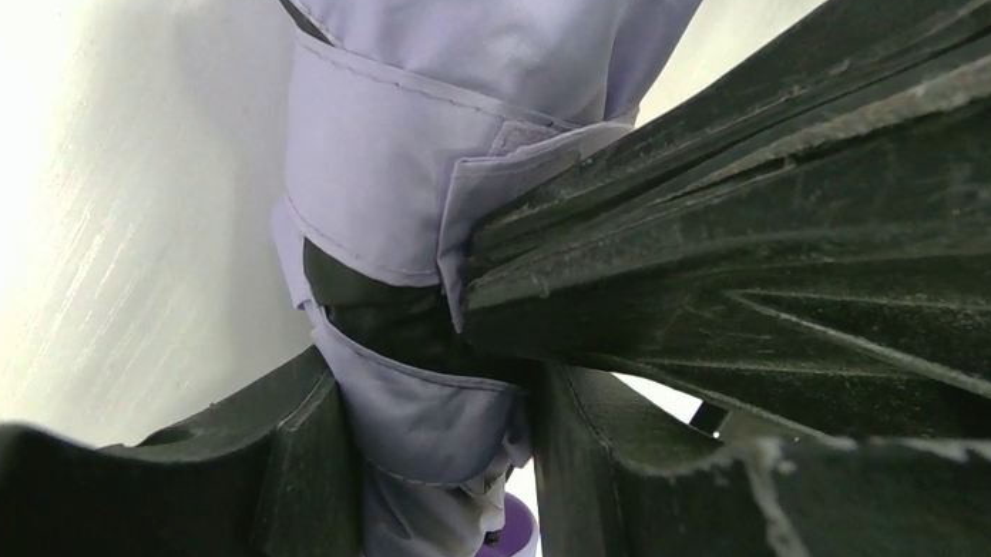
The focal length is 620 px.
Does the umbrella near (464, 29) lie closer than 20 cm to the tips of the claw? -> yes
